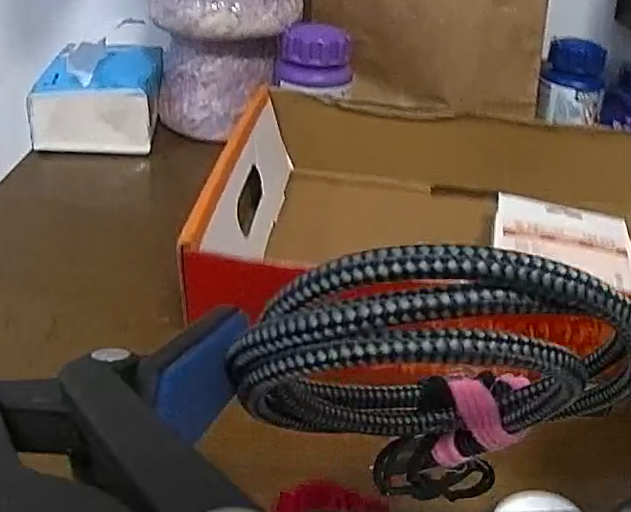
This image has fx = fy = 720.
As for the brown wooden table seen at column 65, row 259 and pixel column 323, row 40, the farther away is pixel column 323, row 40.
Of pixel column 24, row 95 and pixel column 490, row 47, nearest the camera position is pixel column 490, row 47.
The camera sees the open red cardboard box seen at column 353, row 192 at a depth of 53.3 cm.
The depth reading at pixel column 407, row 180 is 54.0 cm.
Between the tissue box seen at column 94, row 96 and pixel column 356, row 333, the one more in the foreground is pixel column 356, row 333.
